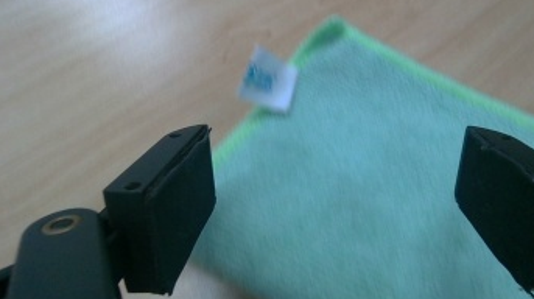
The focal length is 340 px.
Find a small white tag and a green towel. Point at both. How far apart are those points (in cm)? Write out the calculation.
Small white tag: at (267, 84), depth: about 16.6 cm
Green towel: at (340, 237), depth: about 13.1 cm
Gap across the image: about 7.4 cm
Depth gap = 16.6 - 13.1 = 3.5 cm
Straight-line distance = sqrt(gap across the image^2 + depth gap^2) = sqrt(7.4^2 + 3.5^2) = 8.2 cm
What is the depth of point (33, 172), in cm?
13.9
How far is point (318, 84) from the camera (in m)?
0.168
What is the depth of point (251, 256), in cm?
12.5
